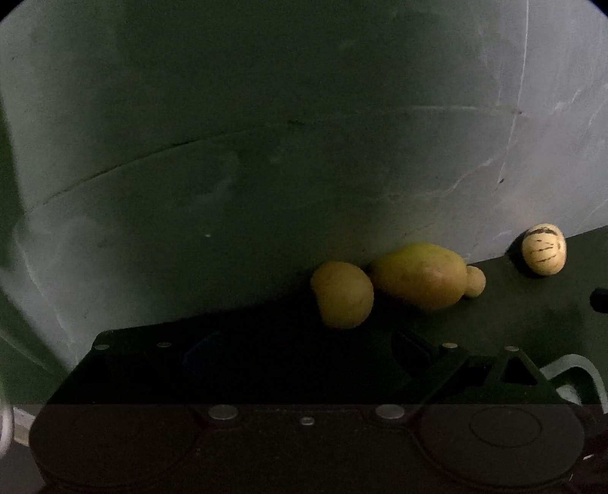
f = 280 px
For this image, determine the depth of the point at (x=147, y=207).
1) 252 mm
2) 452 mm
3) 78 mm
4) 140 mm
=> 4
Estimate depth: the point at (x=359, y=300).
1) 304 mm
2) 176 mm
=> 2
Can you tell me whether the point at (x=272, y=100) or the point at (x=54, y=309) is closer to the camera?
1) the point at (x=272, y=100)
2) the point at (x=54, y=309)
=> 1
What's farther from the viewpoint: the point at (x=203, y=176) or the point at (x=247, y=106)?
1) the point at (x=247, y=106)
2) the point at (x=203, y=176)
=> 2
Estimate, in the real 3D scene, the distance from the point at (x=398, y=42) to the point at (x=147, y=207).
1) 83 mm
2) 151 mm
=> 2
In three-dimensional space, how far apart are the point at (x=247, y=106) and the point at (x=203, y=176)?
1) 42 mm
2) 202 mm
3) 92 mm
=> 1
